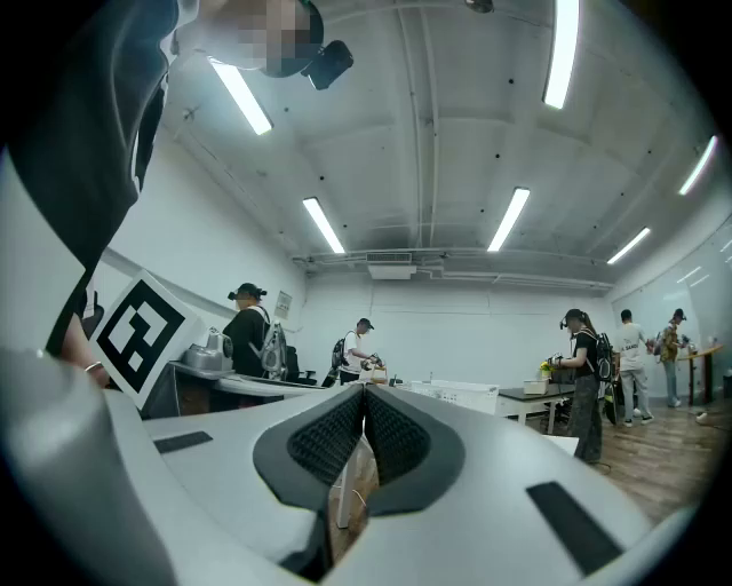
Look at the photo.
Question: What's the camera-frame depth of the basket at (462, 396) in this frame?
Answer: 53 centimeters

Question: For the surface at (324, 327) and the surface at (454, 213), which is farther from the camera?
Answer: the surface at (324, 327)

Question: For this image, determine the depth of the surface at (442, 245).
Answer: 355 centimeters

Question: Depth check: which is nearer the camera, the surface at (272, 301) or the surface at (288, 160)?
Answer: the surface at (288, 160)

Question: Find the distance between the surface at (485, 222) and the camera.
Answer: 275 centimeters

